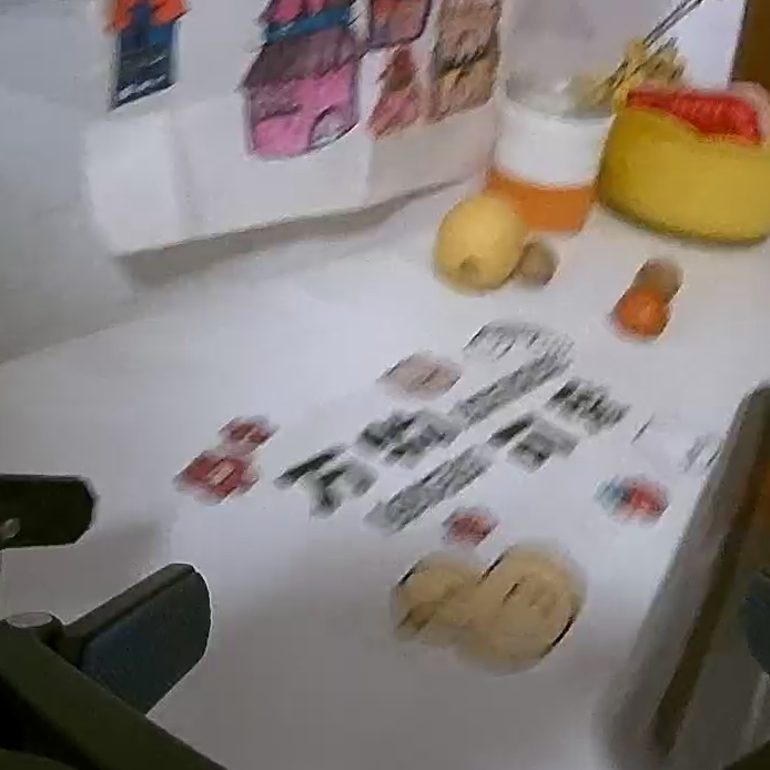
Is the yellow fruit seen at 482,241 or is the yellow bowl seen at 667,175 the farther one from the camera?
Options: the yellow bowl | the yellow fruit
=> the yellow bowl
How wide should I open the fingers to get around the yellow fruit seen at 482,241?
Options: 388 millimeters | 102 millimeters | 199 millimeters | 52 millimeters
=> 52 millimeters
Please give distance of the yellow bowl seen at 667,175 from the yellow fruit seen at 482,241.
Options: 270 millimeters | 188 millimeters | 562 millimeters | 390 millimeters
=> 188 millimeters
